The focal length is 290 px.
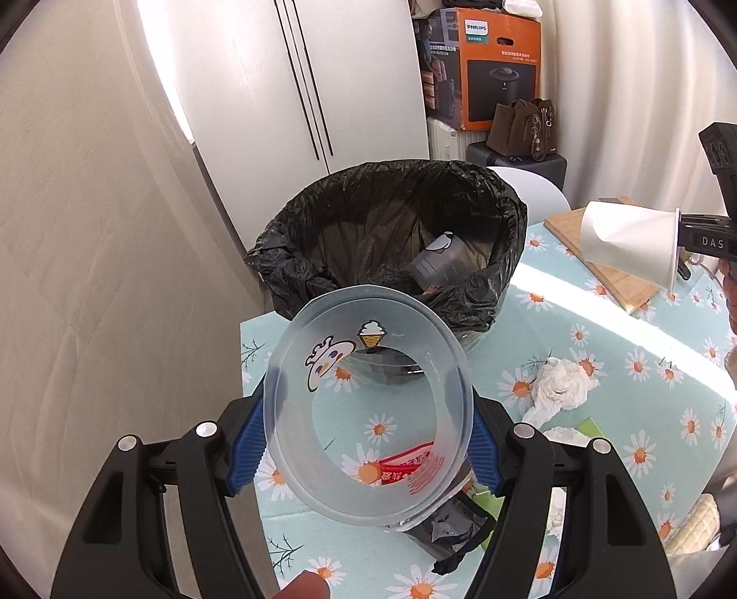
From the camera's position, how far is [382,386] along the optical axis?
1.144 ft

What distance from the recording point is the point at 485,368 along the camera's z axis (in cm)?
33.8

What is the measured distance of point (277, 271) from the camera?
0.22 metres

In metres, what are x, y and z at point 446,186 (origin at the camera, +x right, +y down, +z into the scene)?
(0.096, -0.140, 0.335)

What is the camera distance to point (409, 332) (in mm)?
118

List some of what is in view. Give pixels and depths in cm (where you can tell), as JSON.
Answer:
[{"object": "daisy-print desk", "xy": [602, 320], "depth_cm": 34.2}, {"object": "bin", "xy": [389, 235], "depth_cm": 42.0}, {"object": "clear plastic cup", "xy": [370, 406]}, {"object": "crumpled tissue", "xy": [561, 384], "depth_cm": 26.5}]

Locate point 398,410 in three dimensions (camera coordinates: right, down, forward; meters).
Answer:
(0.035, 0.129, 0.324)

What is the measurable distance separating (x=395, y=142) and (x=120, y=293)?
121.3cm

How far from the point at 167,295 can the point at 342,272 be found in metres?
0.45

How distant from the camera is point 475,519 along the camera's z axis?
191 millimetres

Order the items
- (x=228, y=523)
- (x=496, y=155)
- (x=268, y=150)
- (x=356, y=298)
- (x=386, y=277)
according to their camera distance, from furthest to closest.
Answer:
(x=268, y=150) → (x=496, y=155) → (x=386, y=277) → (x=356, y=298) → (x=228, y=523)

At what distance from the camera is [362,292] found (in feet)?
0.37

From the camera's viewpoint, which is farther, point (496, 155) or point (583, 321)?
point (496, 155)

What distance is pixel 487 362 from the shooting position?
0.34 meters

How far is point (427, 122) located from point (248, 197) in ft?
2.92

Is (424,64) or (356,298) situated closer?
(356,298)

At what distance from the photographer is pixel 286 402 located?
0.10 metres

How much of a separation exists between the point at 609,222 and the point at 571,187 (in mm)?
1162
